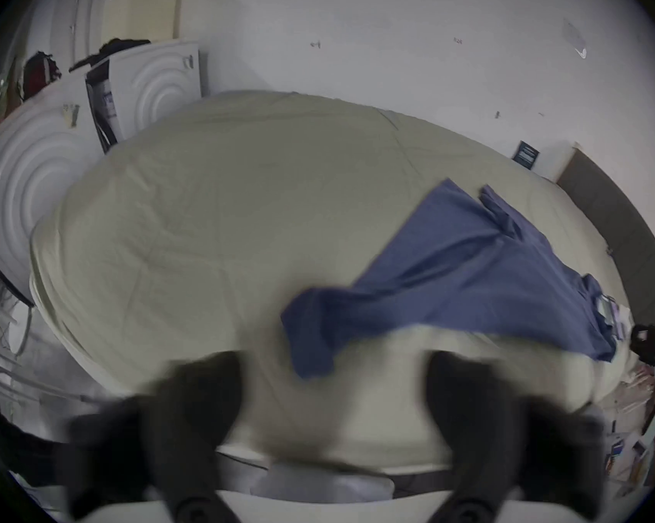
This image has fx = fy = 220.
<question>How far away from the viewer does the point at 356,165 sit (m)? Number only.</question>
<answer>0.393</answer>
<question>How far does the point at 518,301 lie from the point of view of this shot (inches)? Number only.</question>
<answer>9.1</answer>
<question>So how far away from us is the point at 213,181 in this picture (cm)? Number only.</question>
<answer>31.7</answer>
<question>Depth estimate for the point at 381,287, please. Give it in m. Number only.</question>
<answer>0.239</answer>
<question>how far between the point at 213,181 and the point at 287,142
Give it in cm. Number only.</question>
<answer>19.2</answer>
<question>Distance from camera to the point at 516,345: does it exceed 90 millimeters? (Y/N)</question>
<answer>Y</answer>
